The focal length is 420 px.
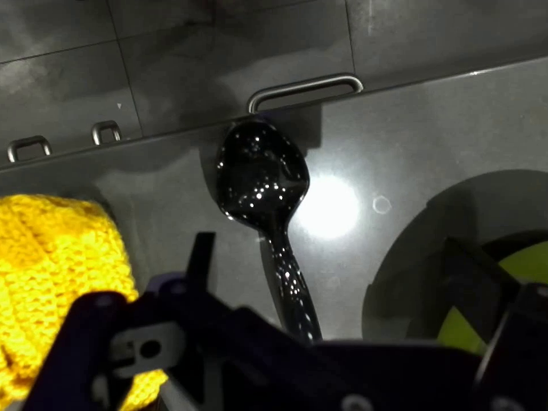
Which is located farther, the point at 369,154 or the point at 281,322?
the point at 281,322

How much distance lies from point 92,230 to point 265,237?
10.1 cm

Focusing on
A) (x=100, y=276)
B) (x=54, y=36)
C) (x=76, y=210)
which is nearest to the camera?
(x=76, y=210)

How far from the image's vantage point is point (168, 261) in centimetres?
27.2

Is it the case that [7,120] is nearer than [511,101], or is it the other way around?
[511,101]

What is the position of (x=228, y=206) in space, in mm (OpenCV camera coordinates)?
(-27, 1, 243)

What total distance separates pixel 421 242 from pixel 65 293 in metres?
0.231

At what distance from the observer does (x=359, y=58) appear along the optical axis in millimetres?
1097

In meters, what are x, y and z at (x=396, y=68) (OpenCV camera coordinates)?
(0.319, -0.358, 1.112)

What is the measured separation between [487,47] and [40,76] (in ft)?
3.754

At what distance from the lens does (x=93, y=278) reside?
24.5 centimetres

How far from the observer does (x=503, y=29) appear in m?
1.110

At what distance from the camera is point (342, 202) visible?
0.277 m

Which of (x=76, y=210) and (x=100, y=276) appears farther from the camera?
(x=100, y=276)

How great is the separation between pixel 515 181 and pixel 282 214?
0.163 m

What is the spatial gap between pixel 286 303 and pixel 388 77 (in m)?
0.982

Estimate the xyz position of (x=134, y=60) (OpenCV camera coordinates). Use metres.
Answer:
(-0.349, -0.362, 1.032)

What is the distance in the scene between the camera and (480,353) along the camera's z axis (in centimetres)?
21.9

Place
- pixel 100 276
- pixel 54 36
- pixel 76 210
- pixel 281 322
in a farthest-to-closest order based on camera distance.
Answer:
pixel 54 36 > pixel 281 322 > pixel 100 276 > pixel 76 210

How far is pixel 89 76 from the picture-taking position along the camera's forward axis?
1028 mm

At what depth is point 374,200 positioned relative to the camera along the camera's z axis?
27.9 cm

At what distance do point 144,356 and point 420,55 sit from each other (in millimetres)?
1167

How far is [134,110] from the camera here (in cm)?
105.7
